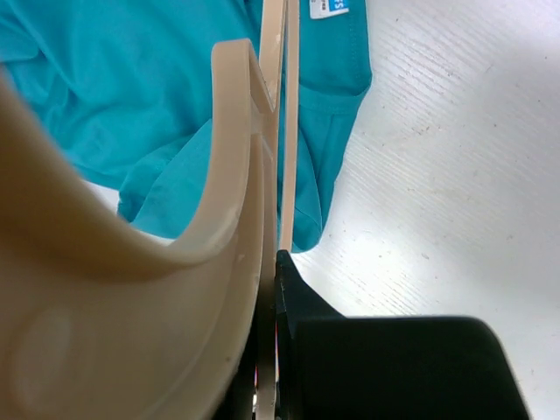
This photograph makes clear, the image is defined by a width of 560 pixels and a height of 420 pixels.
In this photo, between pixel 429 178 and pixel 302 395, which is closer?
pixel 302 395

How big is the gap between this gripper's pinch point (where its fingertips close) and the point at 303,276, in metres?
0.175

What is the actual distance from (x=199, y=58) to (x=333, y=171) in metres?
0.138

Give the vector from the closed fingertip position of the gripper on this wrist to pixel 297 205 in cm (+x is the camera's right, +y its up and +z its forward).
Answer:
(1.8, 2.5, 13.4)

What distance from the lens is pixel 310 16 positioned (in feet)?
0.824

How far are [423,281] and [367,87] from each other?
16.6cm

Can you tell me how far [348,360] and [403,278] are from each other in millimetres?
286

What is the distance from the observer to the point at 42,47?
29.4 centimetres

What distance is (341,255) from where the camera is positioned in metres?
0.304

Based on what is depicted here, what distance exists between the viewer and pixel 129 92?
28.2cm

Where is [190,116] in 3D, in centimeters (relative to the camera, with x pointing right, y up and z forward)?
(-7.6, 7.9, 28.5)

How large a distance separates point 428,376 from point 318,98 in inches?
10.16

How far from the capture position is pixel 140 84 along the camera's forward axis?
0.279 m

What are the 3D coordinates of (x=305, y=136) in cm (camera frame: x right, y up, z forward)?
(1.9, 6.0, 27.3)

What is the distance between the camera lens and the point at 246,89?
0.105m

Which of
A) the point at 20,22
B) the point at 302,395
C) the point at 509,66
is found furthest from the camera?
the point at 20,22

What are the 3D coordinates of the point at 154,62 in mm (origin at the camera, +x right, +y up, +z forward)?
(-101, 119, 272)

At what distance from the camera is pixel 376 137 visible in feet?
0.892

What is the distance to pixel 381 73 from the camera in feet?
0.848

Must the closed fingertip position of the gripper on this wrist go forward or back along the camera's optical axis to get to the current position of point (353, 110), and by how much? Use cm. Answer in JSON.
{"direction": "forward", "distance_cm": 12.0}

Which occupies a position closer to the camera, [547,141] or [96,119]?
[547,141]

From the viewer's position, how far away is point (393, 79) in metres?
0.258

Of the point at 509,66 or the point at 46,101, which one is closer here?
the point at 509,66

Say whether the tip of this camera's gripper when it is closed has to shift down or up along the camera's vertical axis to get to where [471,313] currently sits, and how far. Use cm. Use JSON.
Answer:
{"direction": "down", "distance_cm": 6.7}

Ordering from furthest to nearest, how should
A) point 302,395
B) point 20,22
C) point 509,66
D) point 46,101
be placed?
1. point 46,101
2. point 20,22
3. point 509,66
4. point 302,395

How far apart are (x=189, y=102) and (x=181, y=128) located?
0.072 feet

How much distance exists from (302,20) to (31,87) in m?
0.257
